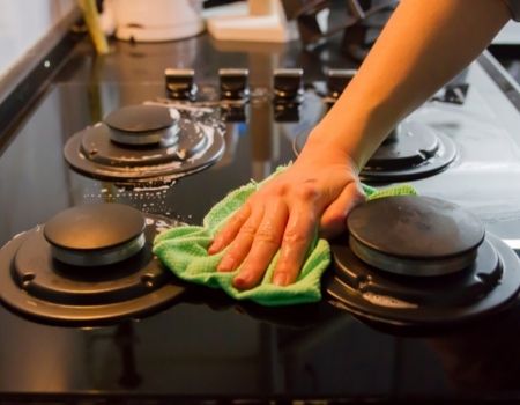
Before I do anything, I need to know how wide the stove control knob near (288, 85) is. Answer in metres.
0.04
